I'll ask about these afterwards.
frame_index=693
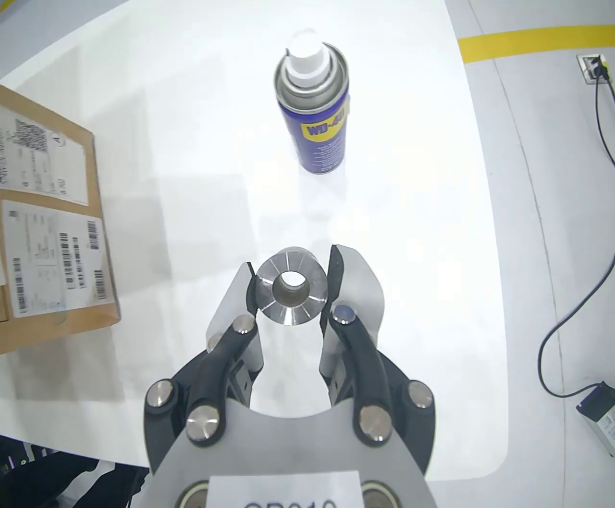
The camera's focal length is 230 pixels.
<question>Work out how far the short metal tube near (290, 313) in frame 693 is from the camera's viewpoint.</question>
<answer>~10.7cm</answer>
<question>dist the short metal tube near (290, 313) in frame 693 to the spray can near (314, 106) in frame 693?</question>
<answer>~11.3cm</answer>
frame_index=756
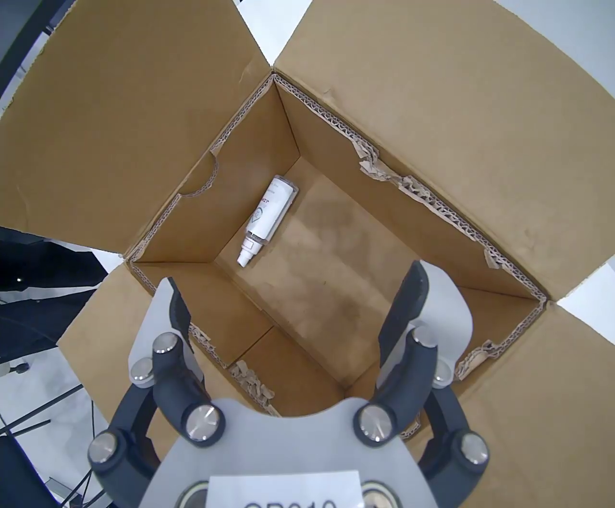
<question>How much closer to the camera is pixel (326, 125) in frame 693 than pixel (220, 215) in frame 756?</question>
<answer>16.0cm</answer>
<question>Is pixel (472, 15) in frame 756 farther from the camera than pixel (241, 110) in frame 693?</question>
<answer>no</answer>
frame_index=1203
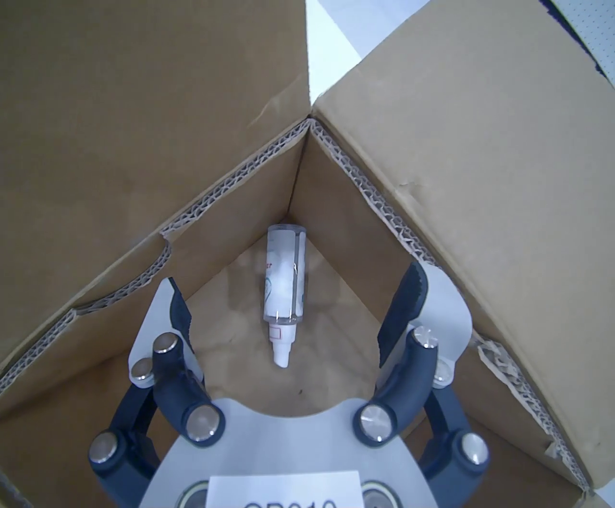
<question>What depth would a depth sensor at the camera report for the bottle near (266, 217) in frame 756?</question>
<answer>~32.2cm</answer>
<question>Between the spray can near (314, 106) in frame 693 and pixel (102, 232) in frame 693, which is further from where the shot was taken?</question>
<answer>pixel (102, 232) in frame 693</answer>
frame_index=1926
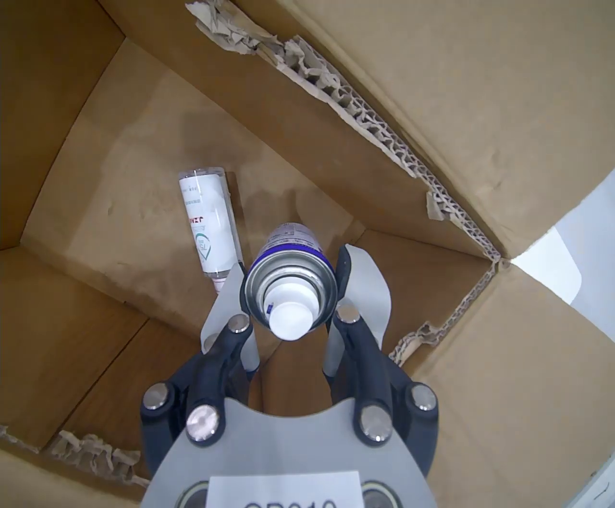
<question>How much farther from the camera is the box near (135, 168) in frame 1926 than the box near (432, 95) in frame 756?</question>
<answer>4.4cm</answer>
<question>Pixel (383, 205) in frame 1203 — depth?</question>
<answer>~11.5cm</answer>
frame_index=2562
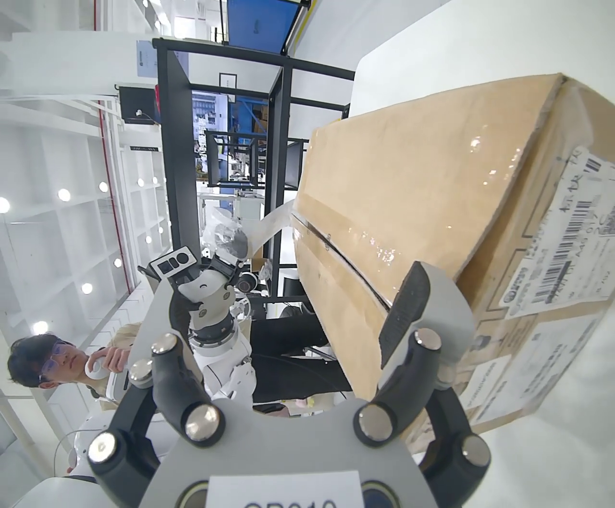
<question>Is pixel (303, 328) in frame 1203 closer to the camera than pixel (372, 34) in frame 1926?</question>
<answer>no</answer>
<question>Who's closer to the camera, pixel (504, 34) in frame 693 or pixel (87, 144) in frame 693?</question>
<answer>pixel (87, 144) in frame 693</answer>
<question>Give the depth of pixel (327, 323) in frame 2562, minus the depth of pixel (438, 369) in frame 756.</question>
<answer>16.0cm</answer>
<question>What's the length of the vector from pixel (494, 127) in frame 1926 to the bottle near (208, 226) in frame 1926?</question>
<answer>~19.8cm</answer>
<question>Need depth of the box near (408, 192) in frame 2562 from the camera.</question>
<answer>~13.1cm</answer>
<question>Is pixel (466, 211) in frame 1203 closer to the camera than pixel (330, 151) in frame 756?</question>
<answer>yes</answer>
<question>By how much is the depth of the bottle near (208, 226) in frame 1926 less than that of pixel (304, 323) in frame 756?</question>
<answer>14.6cm</answer>
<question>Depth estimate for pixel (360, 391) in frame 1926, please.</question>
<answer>~6.6cm</answer>
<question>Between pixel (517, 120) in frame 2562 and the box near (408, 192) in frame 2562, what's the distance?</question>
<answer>~5.6cm</answer>
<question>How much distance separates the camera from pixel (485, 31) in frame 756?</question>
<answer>~14.7cm</answer>
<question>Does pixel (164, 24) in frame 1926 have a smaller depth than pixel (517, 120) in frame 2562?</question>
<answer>no</answer>
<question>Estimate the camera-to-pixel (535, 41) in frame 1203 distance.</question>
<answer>~9.6cm</answer>
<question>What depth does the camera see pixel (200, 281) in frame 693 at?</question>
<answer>~24.1cm</answer>
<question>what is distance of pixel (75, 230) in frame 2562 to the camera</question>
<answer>~382.0cm</answer>
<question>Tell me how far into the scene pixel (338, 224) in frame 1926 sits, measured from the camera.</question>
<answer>~25.8cm</answer>
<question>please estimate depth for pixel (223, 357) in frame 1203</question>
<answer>~24.2cm</answer>
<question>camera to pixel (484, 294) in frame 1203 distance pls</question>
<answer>~10.7cm</answer>
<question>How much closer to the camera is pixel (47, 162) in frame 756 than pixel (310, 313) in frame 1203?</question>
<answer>11.1cm</answer>
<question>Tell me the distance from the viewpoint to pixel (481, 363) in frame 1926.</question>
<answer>~12.3cm</answer>
